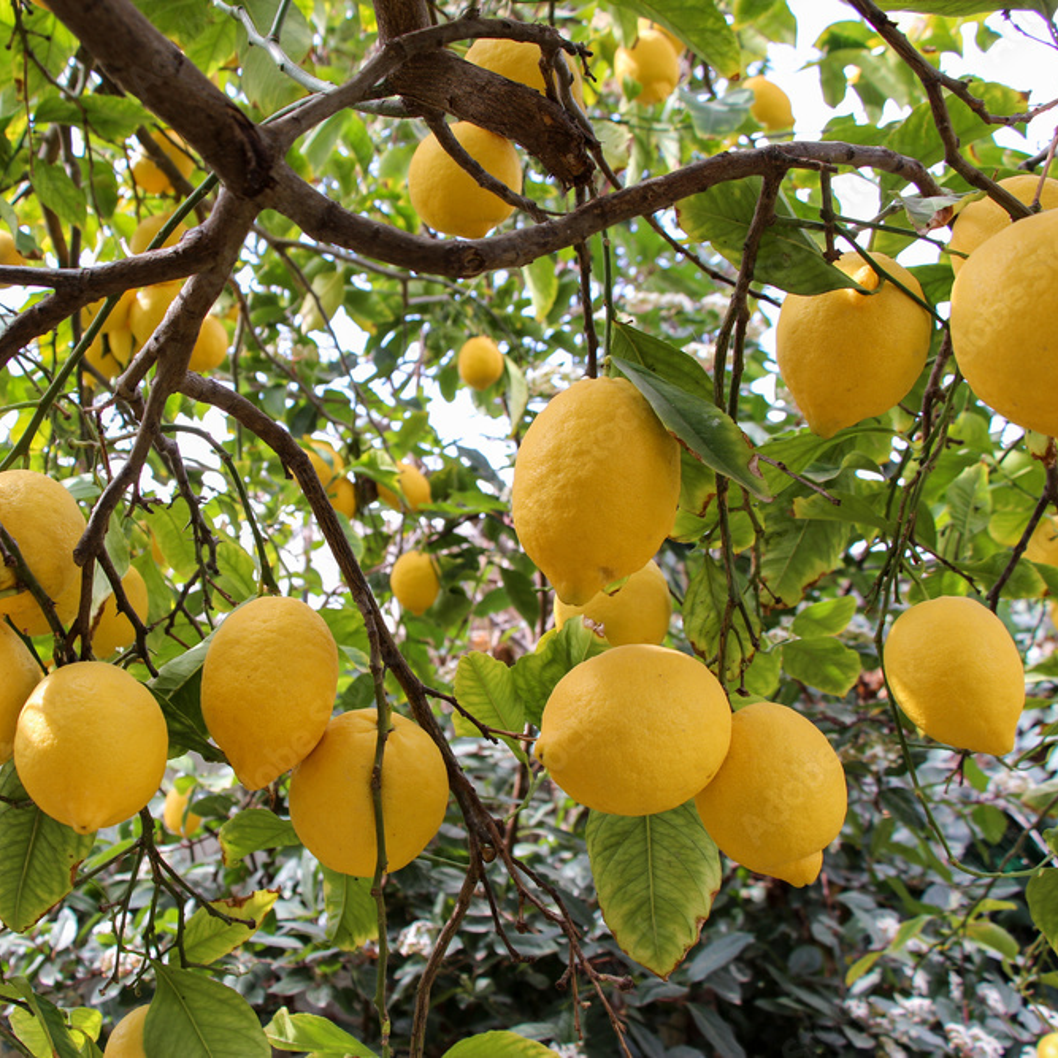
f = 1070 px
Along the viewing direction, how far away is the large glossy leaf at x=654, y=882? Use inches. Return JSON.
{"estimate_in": 19.5}

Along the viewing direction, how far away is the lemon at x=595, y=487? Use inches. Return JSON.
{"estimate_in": 16.0}

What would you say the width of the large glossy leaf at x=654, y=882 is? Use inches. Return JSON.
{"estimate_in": 2.3}

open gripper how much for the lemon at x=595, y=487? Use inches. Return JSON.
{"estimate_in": 2.5}

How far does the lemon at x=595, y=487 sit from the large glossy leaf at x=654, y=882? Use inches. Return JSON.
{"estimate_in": 8.0}

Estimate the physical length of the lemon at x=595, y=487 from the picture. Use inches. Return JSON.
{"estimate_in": 3.5}

